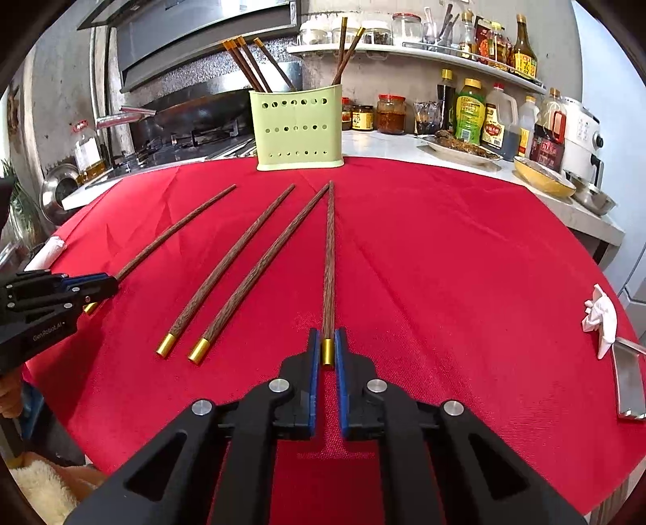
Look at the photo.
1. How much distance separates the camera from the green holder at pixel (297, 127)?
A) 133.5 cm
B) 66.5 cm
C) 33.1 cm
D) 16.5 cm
C
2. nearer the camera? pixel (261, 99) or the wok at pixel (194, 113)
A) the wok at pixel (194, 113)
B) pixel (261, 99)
B
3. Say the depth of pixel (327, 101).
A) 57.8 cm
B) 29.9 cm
B
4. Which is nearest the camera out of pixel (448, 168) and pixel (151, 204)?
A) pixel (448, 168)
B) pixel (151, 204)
B
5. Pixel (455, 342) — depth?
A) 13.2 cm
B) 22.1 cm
A
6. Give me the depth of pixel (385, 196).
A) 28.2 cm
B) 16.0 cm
A
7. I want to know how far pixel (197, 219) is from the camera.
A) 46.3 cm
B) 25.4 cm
B
